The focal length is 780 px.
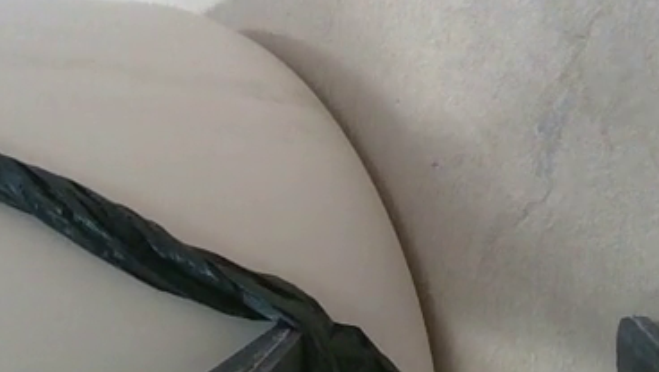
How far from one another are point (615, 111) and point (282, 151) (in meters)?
0.075

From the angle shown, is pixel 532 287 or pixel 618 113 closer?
pixel 618 113

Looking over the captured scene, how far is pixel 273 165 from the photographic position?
17.6cm

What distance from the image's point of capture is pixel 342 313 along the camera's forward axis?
16.7cm

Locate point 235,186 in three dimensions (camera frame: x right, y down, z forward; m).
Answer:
(-0.019, 0.001, 0.167)

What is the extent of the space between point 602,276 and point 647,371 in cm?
3.2

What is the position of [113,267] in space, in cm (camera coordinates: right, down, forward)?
(-3.7, 1.5, 14.5)

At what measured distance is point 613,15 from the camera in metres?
0.136

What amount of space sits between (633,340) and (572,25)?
60 mm

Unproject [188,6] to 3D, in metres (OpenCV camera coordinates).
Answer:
(-0.044, -0.058, 0.271)

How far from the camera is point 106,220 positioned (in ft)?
0.476

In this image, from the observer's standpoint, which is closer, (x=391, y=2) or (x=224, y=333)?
(x=224, y=333)

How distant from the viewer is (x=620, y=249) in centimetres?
14.3

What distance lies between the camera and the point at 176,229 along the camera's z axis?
0.503ft

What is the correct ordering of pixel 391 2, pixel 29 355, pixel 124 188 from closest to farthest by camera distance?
pixel 29 355, pixel 124 188, pixel 391 2

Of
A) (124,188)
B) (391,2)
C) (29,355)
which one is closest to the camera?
(29,355)

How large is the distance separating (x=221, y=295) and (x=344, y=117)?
0.075m

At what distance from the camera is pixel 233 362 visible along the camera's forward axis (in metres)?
0.119

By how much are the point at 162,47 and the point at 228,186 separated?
42 millimetres

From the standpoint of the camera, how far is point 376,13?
0.192 m

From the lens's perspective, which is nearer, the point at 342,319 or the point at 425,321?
the point at 342,319

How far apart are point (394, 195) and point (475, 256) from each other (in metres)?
0.030

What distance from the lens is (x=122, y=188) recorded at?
15.4 centimetres
